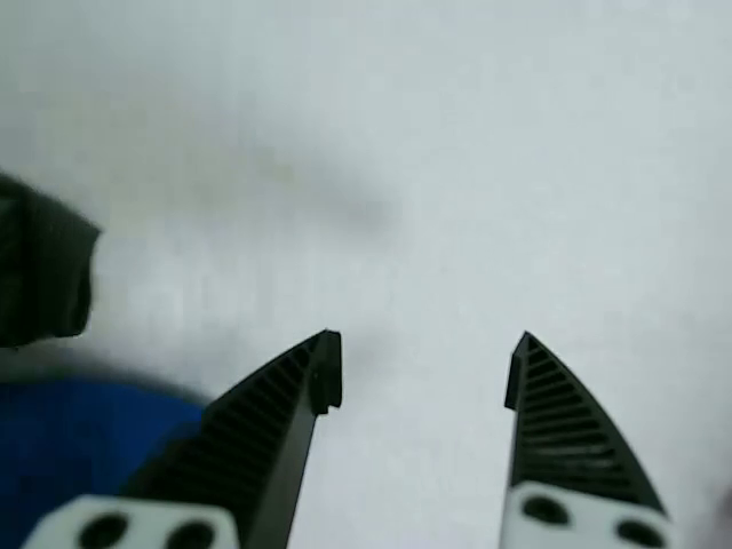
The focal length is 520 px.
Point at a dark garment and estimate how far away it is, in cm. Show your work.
Position in the image: (41, 276)
Edges: (50, 197), (50, 337)
Apparent span = 337 - 197 = 140 px
True span: about 3.9 cm
Depth = focal length * true span / apparent span = 520 * 3.9 / 140 = 14.5 cm
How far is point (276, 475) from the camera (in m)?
0.088
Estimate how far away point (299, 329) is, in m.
0.171
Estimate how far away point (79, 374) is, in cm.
17.7
